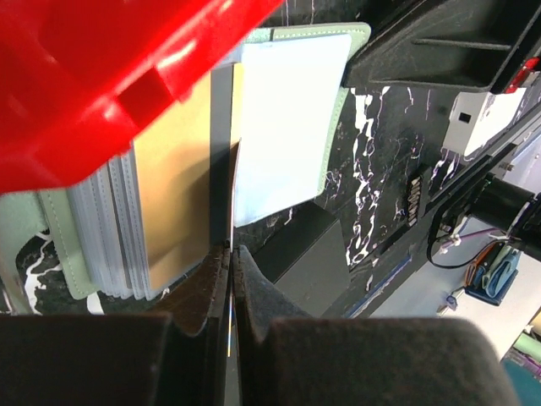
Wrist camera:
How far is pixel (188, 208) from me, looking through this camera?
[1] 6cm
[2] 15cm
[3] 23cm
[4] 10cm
2
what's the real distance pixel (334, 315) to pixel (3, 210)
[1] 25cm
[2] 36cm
2
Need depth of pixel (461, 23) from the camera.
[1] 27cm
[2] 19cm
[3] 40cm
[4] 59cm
2
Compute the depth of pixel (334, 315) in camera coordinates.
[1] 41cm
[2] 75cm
1
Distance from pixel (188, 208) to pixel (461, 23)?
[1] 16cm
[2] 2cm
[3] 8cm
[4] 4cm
1
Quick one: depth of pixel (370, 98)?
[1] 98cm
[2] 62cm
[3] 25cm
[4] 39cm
3
